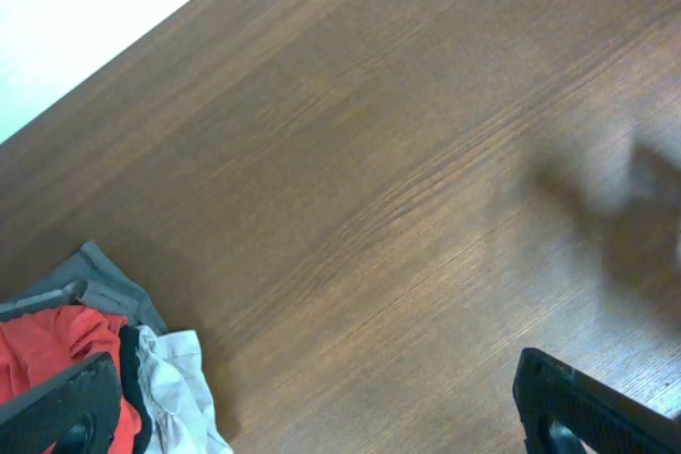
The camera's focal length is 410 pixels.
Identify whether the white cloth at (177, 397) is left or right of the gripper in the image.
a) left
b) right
a

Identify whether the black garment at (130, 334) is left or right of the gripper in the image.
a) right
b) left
b

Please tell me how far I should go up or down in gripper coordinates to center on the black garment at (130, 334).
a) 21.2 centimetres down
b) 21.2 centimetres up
a

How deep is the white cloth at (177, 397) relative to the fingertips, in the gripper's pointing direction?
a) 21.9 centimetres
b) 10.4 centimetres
a

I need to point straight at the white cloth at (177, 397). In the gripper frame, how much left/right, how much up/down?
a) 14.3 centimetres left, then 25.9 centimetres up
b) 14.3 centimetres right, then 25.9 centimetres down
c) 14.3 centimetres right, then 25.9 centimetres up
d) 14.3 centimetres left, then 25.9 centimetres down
d

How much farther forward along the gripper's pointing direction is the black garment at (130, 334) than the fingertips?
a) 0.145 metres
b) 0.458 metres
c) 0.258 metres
c

